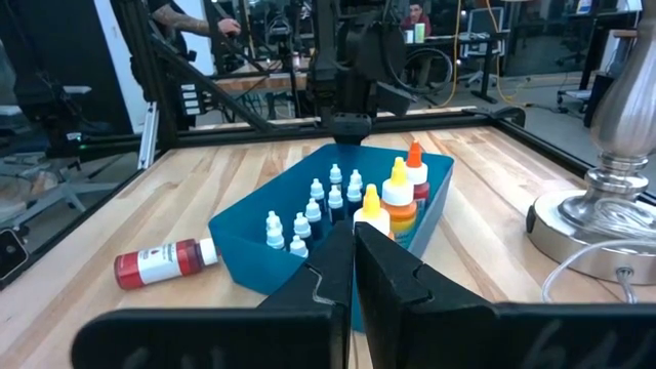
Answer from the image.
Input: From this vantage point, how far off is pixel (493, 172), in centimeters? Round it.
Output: Around 52 centimeters.
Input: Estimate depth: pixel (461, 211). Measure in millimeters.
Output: Around 425 millimeters.
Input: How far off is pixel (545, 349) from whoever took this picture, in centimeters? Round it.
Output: Around 4 centimeters.
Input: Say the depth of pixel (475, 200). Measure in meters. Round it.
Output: Around 0.45 meters.
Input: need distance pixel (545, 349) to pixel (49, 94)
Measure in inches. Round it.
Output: Around 35 inches.
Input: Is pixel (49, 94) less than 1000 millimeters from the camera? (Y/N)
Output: Y.
